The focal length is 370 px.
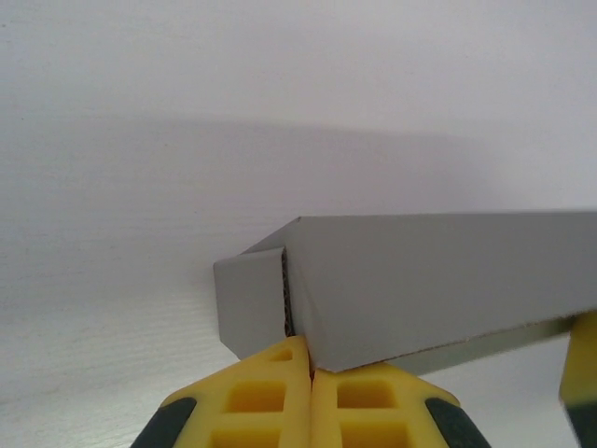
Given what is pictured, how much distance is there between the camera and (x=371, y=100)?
0.228 metres

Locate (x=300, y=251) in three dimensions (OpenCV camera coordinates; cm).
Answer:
(0.1, 0.7, 8.7)

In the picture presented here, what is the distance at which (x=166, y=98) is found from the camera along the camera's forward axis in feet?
0.585

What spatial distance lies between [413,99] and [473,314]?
0.189 m

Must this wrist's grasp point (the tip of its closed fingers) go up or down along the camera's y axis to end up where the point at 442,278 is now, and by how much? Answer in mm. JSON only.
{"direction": "up", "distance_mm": 21}

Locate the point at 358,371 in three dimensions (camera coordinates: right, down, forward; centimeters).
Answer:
(1.3, 2.9, 7.3)

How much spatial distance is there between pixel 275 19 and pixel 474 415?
0.273 m

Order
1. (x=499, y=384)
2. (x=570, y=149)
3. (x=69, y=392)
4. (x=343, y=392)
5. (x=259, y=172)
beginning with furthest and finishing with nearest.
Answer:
(x=570, y=149), (x=499, y=384), (x=259, y=172), (x=69, y=392), (x=343, y=392)

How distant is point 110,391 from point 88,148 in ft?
0.351

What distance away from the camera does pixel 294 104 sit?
0.675 feet

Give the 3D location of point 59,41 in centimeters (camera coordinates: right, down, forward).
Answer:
(-10.6, -8.2, 16.2)

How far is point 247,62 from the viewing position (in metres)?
0.197

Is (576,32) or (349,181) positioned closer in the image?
(349,181)

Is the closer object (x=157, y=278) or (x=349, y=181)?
(x=157, y=278)

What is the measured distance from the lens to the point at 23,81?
0.155 metres

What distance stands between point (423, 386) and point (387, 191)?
6.66 inches

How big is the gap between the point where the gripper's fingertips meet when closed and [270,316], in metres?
0.020

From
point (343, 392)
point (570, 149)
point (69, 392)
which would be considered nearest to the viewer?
point (343, 392)

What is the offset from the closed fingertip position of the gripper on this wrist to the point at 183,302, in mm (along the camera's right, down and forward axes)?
(-55, 3, 80)

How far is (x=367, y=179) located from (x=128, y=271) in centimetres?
13.9

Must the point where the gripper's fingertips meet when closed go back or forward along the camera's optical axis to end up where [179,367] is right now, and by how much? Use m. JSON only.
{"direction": "forward", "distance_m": 0.076}

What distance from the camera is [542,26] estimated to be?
0.304 metres

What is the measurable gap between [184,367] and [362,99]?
18.0cm

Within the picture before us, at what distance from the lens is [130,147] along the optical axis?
170mm

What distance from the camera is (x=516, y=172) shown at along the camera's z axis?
0.897ft

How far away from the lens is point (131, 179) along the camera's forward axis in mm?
168
